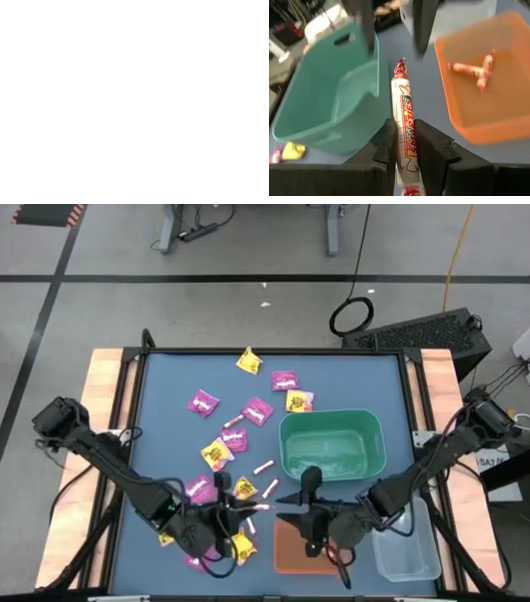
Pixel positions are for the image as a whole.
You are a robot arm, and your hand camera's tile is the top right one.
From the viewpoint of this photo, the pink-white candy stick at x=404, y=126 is 3.8 in away.
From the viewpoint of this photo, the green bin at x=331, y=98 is 17.3 in away.
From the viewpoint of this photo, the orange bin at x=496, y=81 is 11.5 in away.
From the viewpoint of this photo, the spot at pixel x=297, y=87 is 14.1 in away.
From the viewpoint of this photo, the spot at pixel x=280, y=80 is 25.4 in away.
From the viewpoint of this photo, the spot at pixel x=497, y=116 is 10.3 in away.
